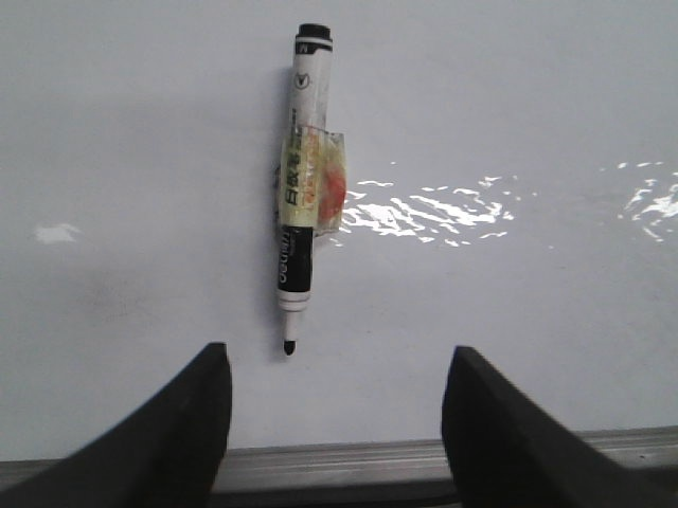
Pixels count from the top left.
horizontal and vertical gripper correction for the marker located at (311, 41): Left by 0.9 cm; up by 7.0 cm.
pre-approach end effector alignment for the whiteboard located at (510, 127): Right by 8.0 cm; up by 3.3 cm.
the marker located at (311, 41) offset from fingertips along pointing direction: 11.7 cm.
